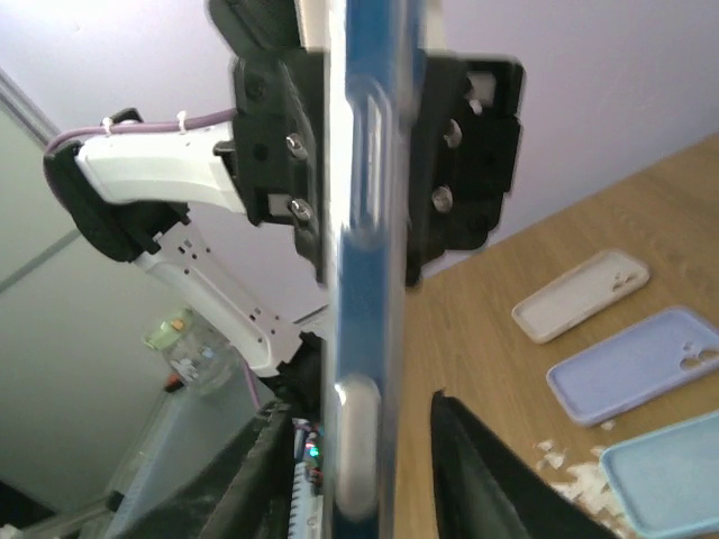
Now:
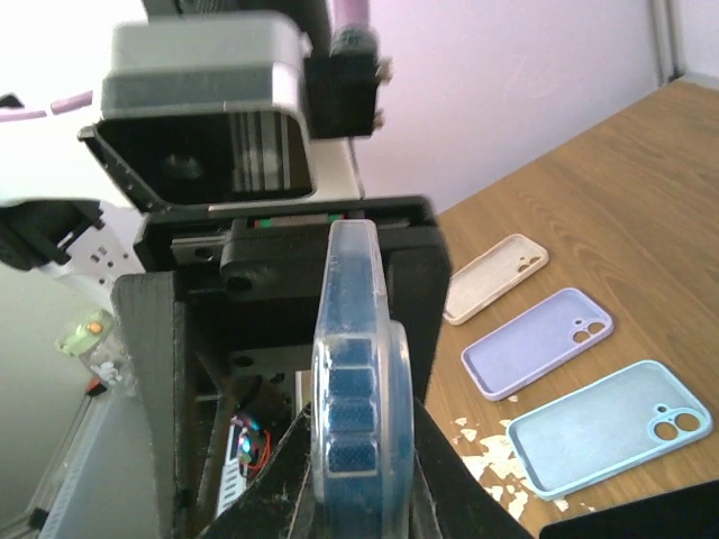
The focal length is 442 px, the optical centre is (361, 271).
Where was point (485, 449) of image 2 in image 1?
[574, 478]
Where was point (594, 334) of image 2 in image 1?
[706, 361]
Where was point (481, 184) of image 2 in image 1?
[568, 201]
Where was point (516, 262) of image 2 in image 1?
[610, 280]
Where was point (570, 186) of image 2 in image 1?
[673, 202]
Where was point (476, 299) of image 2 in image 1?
[564, 317]
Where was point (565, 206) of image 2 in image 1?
[668, 222]
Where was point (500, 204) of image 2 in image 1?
[591, 221]
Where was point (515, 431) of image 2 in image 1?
[609, 462]
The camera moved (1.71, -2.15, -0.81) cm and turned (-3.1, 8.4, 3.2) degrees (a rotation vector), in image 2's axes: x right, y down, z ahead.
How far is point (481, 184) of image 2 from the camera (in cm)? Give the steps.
Same point in image 1: (568, 201)
Lens distortion: small
With the camera's turn undone = (568, 201) rotated by (3.1, -8.4, -3.2) degrees = (491, 171)
Parallax in y = 171 - 184 = -13 px
Pixels from centre = 171 - 271 = -100 px
Depth = (focal length * move down - pixels from centre * move ahead) / parallax = (442 * (-2.15) - (-100) * (-0.81)) / (-13) = (-950.3 - 81) / (-13) = -1031.3 / (-13) = 79.3 cm
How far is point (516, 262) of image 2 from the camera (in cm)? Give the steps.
Same point in image 1: (610, 280)
Lens distortion: small
With the camera's turn undone = (610, 280) rotated by (3.1, -8.4, -3.2) degrees = (530, 245)
Parallax in y = 245 - 262 = -17 px
Pixels from centre = 245 - 271 = -26 px
Depth = (focal length * move down - pixels from centre * move ahead) / parallax = (442 * (-2.15) - (-26) * (-0.81)) / (-17) = (-950.3 - 21.06) / (-17) = -971.36 / (-17) = 57.1 cm
